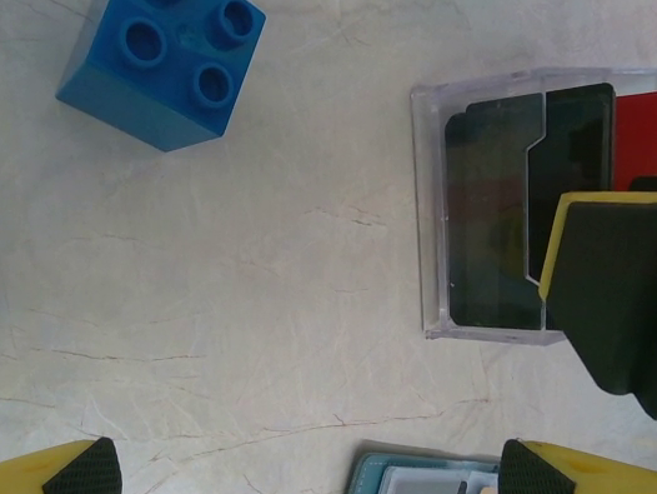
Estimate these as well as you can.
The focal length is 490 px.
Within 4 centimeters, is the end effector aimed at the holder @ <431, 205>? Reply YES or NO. NO
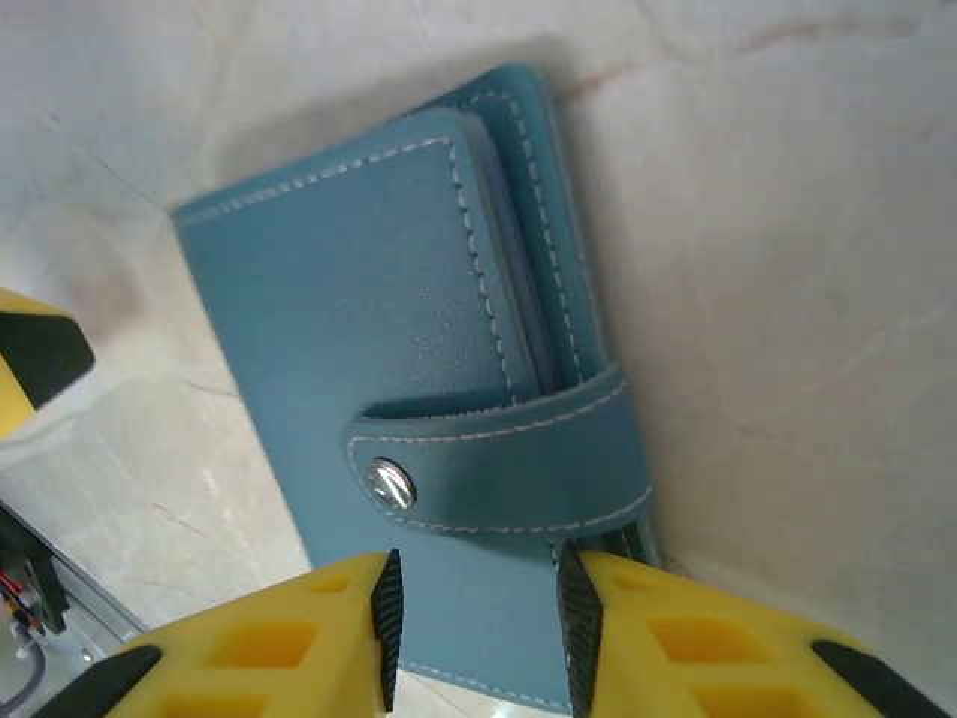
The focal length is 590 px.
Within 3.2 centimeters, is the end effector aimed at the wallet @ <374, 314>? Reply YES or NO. NO
